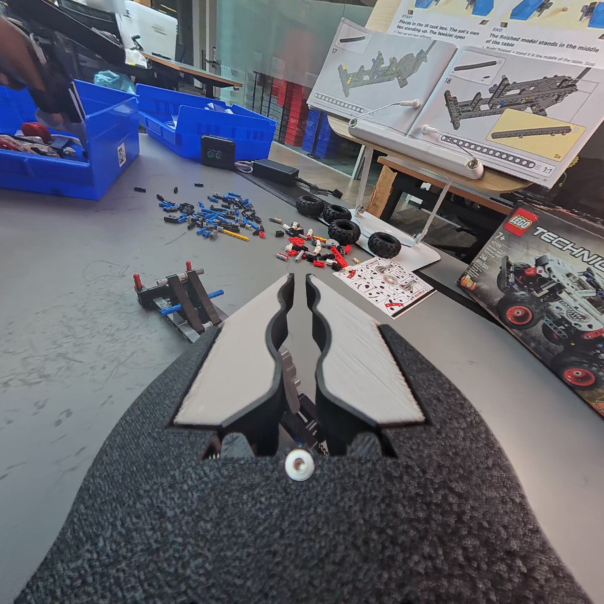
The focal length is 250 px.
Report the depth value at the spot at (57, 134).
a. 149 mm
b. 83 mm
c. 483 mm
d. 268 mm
c.
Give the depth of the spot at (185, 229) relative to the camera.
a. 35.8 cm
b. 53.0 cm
a.
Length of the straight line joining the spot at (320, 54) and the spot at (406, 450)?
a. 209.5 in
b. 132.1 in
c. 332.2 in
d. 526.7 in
a.
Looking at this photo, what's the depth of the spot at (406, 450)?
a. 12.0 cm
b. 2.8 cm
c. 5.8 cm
c.
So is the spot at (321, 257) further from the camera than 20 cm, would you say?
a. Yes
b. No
a.
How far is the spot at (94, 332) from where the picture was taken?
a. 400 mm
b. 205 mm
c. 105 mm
b.
